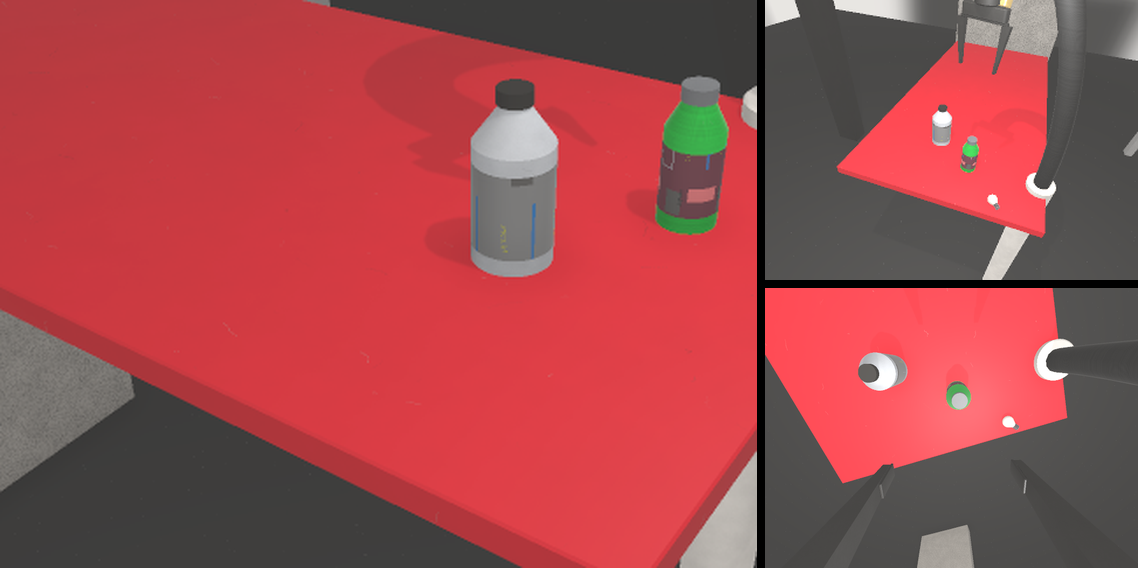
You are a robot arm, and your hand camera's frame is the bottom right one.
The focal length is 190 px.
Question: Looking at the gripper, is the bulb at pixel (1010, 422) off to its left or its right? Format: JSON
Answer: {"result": "right"}

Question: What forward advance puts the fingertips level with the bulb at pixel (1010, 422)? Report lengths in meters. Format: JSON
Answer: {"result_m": 0.321}

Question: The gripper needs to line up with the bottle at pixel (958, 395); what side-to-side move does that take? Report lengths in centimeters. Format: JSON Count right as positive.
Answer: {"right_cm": 1.5}

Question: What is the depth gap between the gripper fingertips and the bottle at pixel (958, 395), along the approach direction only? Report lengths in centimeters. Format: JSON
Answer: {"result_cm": 22.3}

